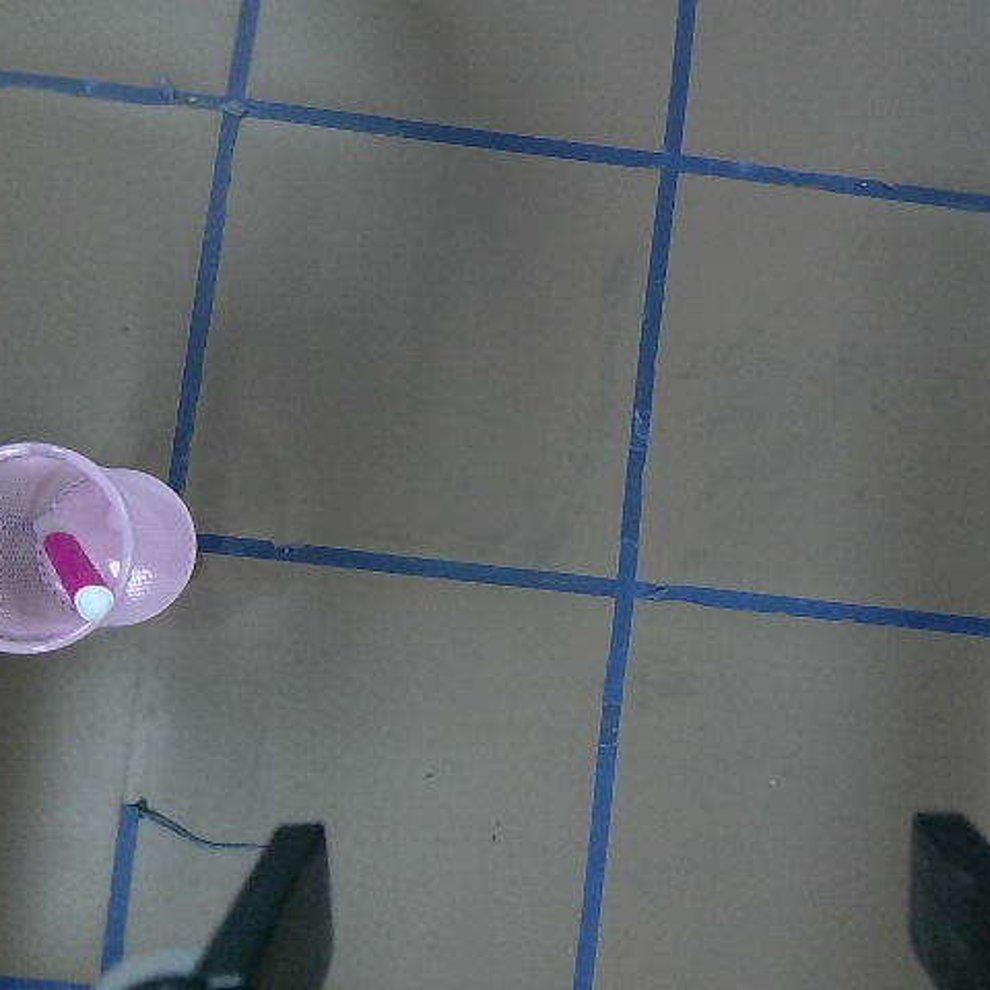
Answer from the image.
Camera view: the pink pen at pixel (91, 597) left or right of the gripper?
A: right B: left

B

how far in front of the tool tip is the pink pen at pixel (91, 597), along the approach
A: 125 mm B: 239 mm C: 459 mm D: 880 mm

B

